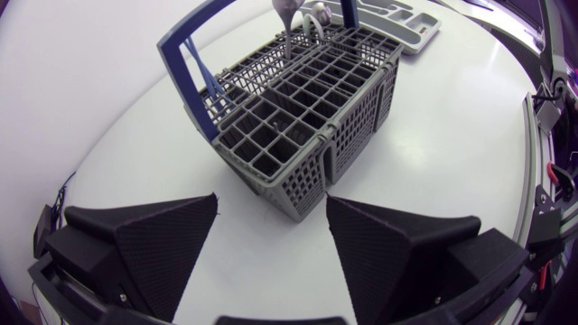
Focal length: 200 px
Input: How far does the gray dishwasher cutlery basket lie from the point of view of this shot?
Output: 15.1 cm
